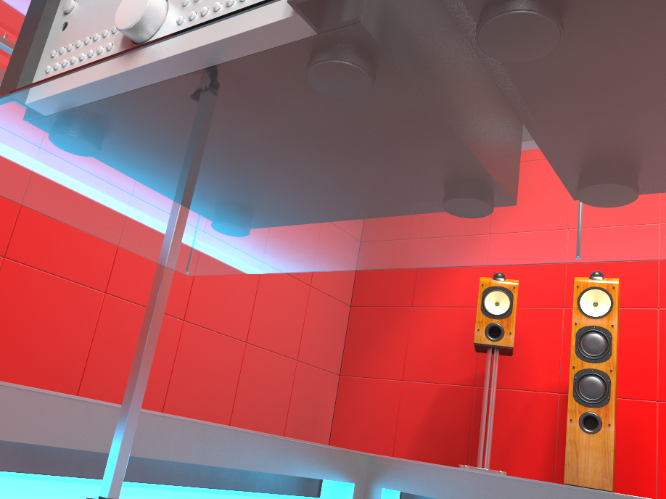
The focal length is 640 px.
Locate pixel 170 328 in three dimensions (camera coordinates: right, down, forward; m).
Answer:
(-0.83, 0.41, 3.27)

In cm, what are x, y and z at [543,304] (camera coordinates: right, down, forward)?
(126, 33, 386)

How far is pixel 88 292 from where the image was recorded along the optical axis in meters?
2.90

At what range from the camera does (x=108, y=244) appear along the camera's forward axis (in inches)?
118

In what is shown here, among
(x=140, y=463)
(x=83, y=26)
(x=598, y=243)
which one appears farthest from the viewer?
(x=140, y=463)

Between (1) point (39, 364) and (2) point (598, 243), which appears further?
(1) point (39, 364)

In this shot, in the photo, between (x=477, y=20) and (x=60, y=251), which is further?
(x=60, y=251)

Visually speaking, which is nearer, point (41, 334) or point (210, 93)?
point (210, 93)

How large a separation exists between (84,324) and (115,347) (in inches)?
7.9

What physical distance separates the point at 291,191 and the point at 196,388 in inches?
113

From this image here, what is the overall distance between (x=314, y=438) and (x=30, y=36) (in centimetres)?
384

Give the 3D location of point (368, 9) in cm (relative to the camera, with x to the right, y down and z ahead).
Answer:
(2, -15, 41)

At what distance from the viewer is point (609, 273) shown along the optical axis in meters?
3.71

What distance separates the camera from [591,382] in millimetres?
3030

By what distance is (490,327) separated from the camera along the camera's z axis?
3405 mm

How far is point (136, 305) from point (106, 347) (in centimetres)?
25

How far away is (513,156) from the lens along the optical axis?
56cm

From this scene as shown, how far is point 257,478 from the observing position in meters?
2.88

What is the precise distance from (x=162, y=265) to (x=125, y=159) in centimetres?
53

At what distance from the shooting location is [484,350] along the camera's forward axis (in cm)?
351

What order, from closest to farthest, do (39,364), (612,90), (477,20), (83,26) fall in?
1. (477,20)
2. (612,90)
3. (83,26)
4. (39,364)

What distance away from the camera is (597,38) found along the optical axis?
15.8 inches

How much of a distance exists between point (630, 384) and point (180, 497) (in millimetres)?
2499
